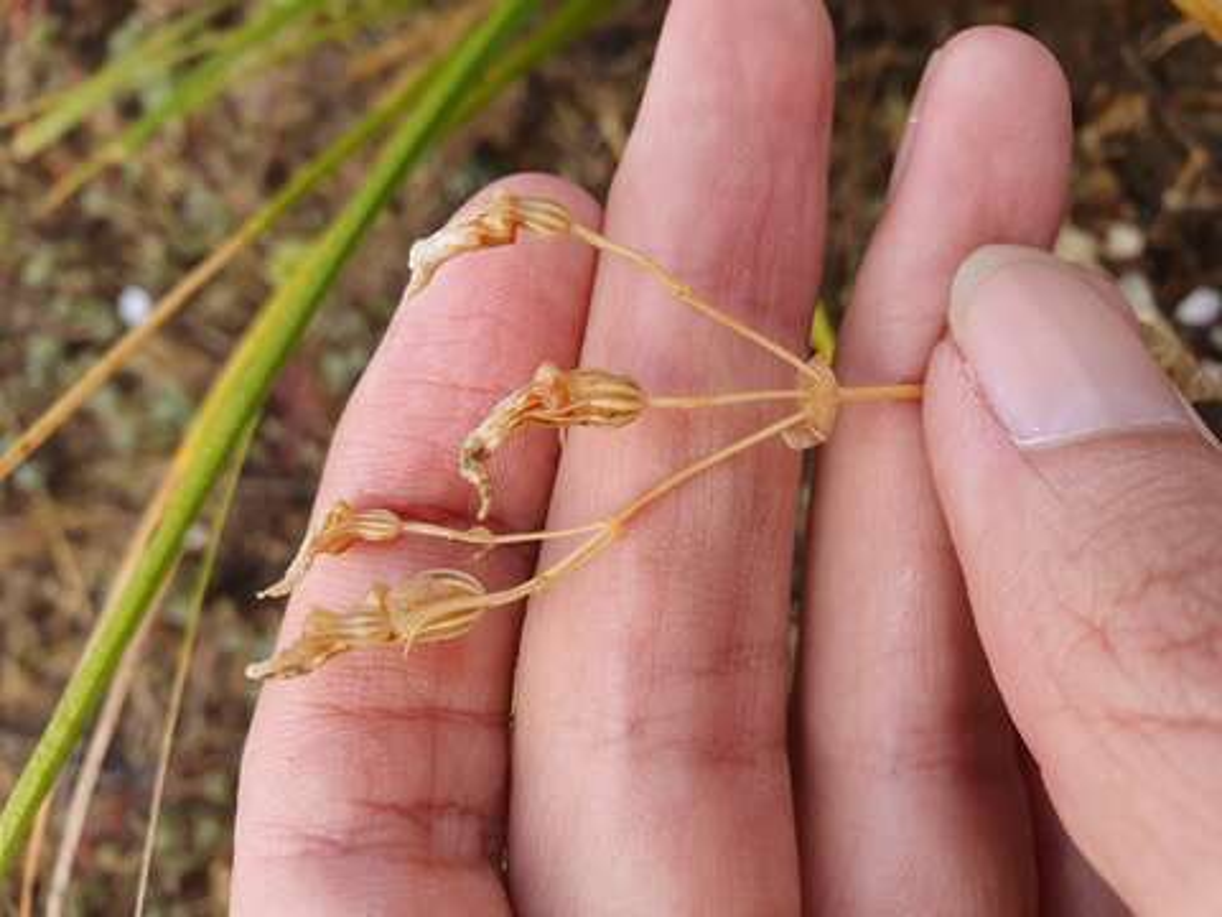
Need the plant stem seen at (x=622, y=520)'s length. [cm] Leave out the unit.
2.5
What's the overall length of the dried seed capsule seen at (x=383, y=622) (cm)? Leave out the unit.
1.4
What gripper opening do I need for the dried seed capsule seen at (x=383, y=622) (cm)? Leave out the unit.
0.3
how wide the plant stem seen at (x=622, y=520) is (cm)? Leave out the unit.
0.1
